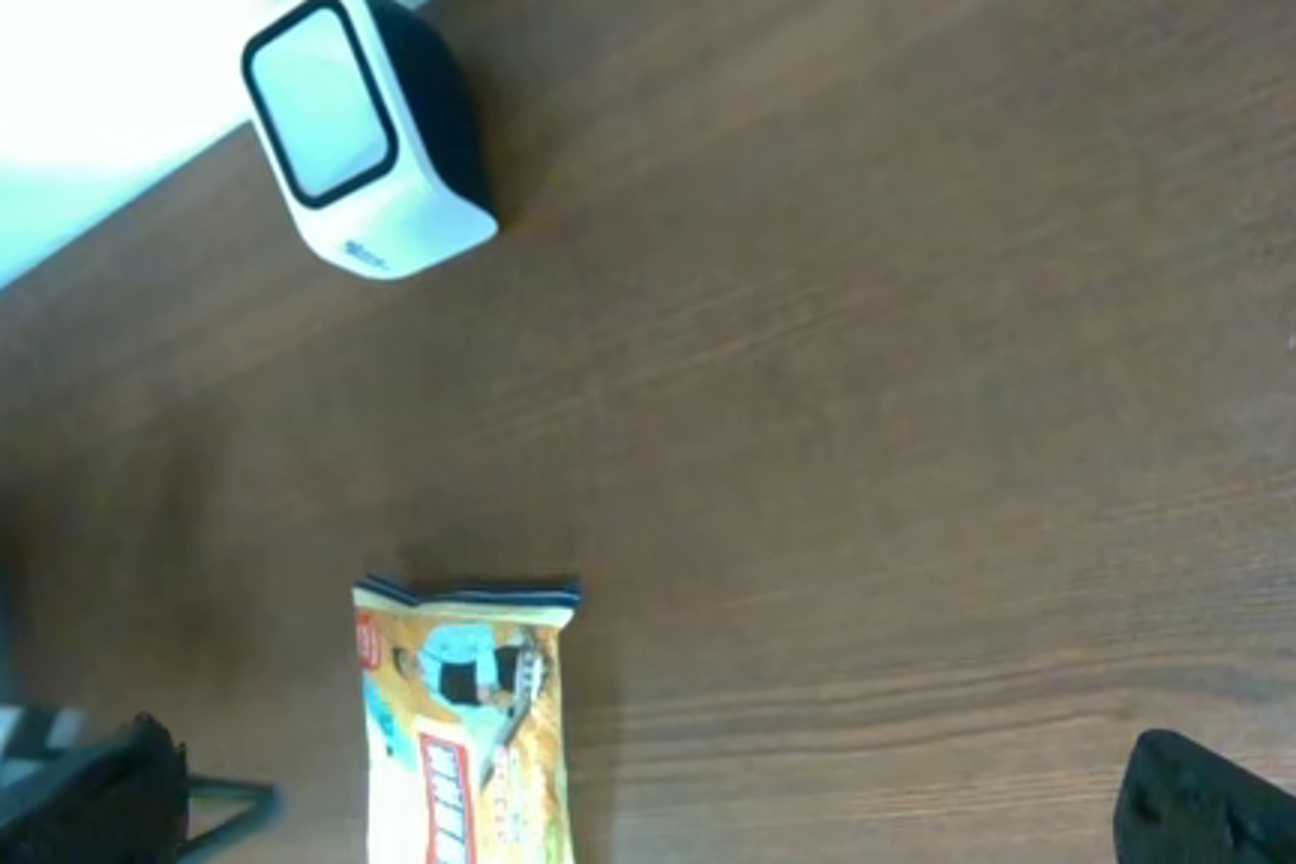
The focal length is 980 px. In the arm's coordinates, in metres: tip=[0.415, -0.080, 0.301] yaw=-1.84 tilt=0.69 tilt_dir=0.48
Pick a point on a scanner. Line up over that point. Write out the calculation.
Scanner: at (364, 130)
Spot straight below the gripper: (1055, 555)
Gap right in the image ≈ -0.285 m
Gap up in the image ≈ 0.187 m
Image right, in the arm's axes = (cos(yaw), sin(yaw)) = (cos(-1.84), sin(-1.84)) = (-0.266, -0.964)
Image up, in the arm's axes = (-sin(yaw), cos(yaw)) = (0.964, -0.266)
Move = gap right × image right + gap up × image up = -0.285 × (-0.266, -0.964) + 0.187 × (0.964, -0.266) = (0.256, 0.225) m
New position = tip + move = (0.415, -0.080) + (0.256, 0.225) = (0.671, 0.145) m
Length of the move = √(0.256² + 0.225²) = 0.341 m
Already lined up (within 0.02 m)? 0.341 ≥ 0.02, so no
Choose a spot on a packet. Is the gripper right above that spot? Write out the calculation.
Packet: at (472, 781)
Spot straight below the gripper: (1055, 555)
Gap right in the image ≈ -0.252 m
Gap up in the image ≈ -0.115 m
Image right, in the arm's axes = (cos(yaw), sin(yaw)) = (cos(-1.84), sin(-1.84)) = (-0.266, -0.964)
Image up, in the arm's axes = (-sin(yaw), cos(yaw)) = (0.964, -0.266)
Move = gap right × image right + gap up × image up = -0.252 × (-0.266, -0.964) + (-0.115) × (0.964, -0.266) = (-0.044, 0.274) m
New position = tip + move = (0.415, -0.080) + (-0.044, 0.274) = (0.371, 0.194) m
Length of the move = √((-0.044)² + 0.274²) = 0.278 m
Lined up (within 0.02 m)? 0.278 ≥ 0.02, so no
